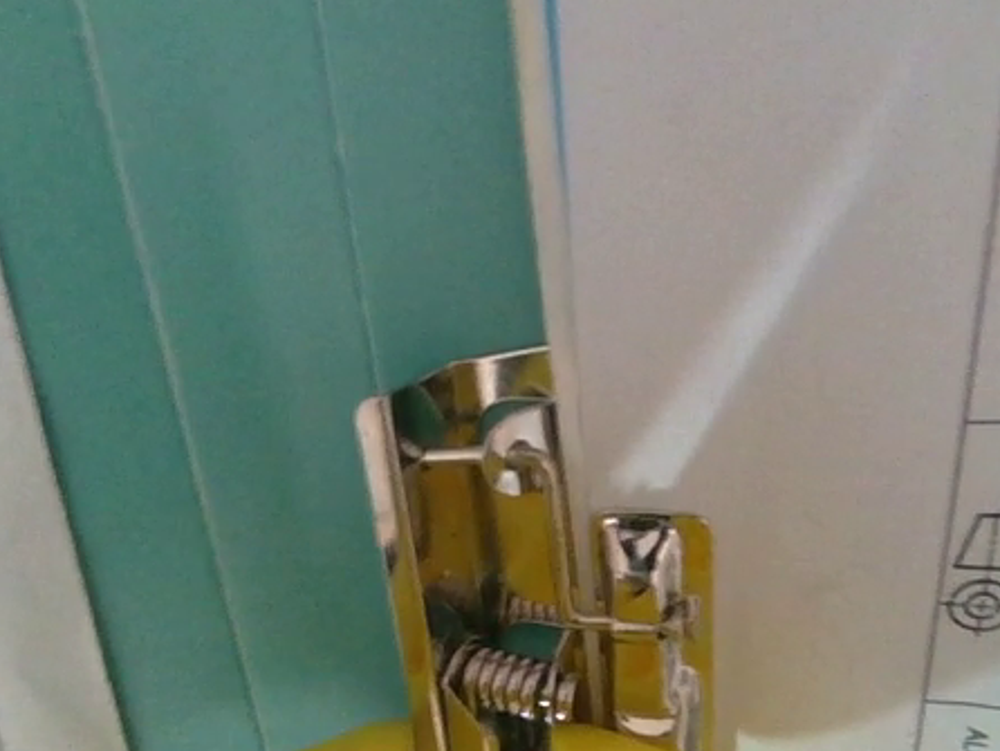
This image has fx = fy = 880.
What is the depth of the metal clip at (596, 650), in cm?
8.1
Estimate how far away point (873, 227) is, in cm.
6.7
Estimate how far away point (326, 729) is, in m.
0.098
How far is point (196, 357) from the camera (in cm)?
8.4
